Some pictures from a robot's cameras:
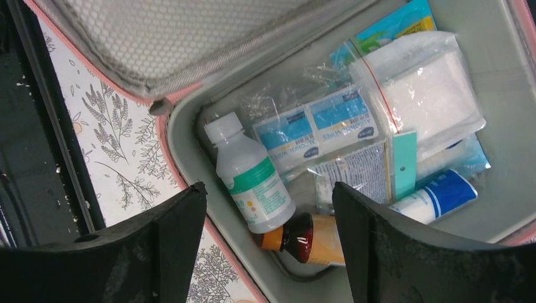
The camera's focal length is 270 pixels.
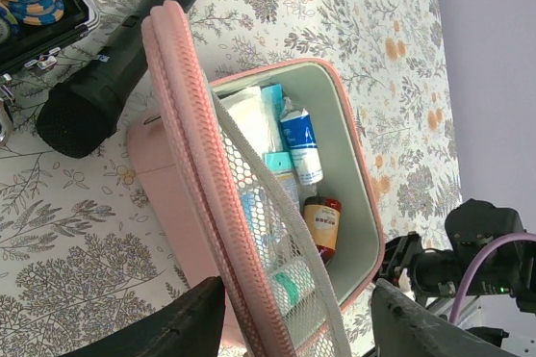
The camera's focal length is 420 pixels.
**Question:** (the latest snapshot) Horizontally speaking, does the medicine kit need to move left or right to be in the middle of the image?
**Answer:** Right

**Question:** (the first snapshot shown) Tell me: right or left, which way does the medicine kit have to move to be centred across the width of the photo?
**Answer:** Left

